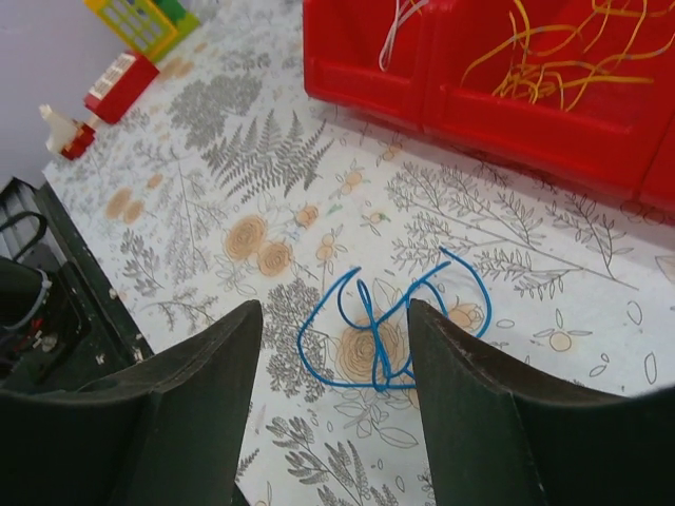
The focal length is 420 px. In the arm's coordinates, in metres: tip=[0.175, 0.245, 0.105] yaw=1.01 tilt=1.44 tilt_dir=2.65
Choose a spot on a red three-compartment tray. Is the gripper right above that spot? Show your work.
Red three-compartment tray: pixel (610, 144)
Spot straight below the gripper: (415, 374)
Gap right in the image ~ 0.111 m
Gap up in the image ~ 0.075 m
Image right, in the arm's axes = (cos(yaw), sin(yaw)) = (cos(1.01), sin(1.01)) = (0.532, 0.847)
Image up, in the arm's axes = (-sin(yaw), cos(yaw)) = (-0.847, 0.532)
Move = gap right * image right + gap up * image up = 0.111 * (0.532, 0.847) + 0.075 * (-0.847, 0.532) = (-0.004, 0.134) m
Target = tip + move = (0.175, 0.245) + (-0.004, 0.134) = (0.171, 0.379) m
Length of the move = sqrt((-0.004)**2 + 0.134**2) = 0.134 m
Lined up (within 0.02 m)? 0.134 >= 0.02, so no
